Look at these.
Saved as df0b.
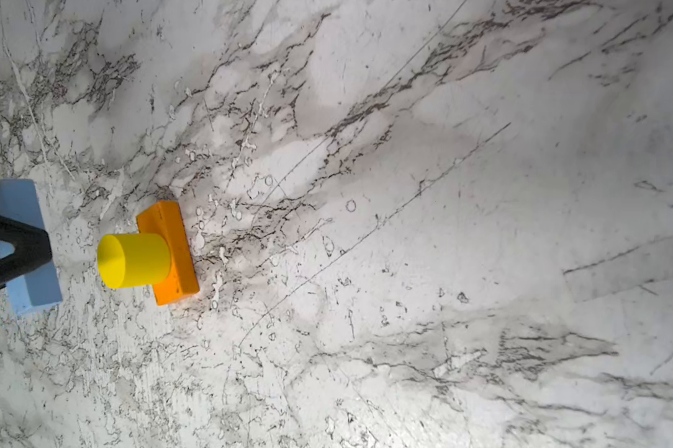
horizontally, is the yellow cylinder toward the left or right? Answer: left
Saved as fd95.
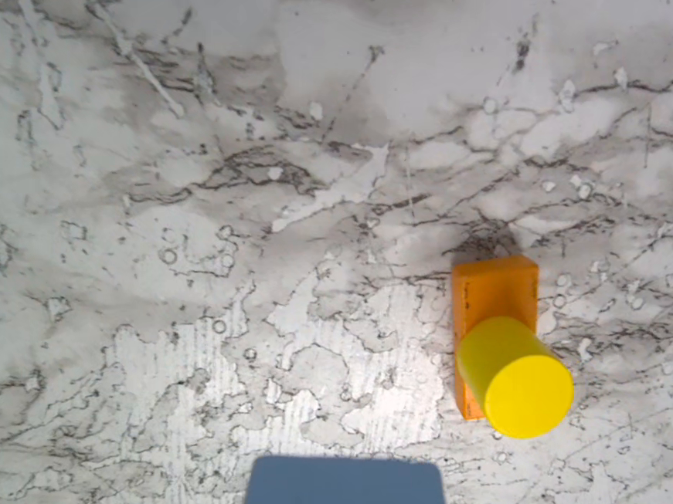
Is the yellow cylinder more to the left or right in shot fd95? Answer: right
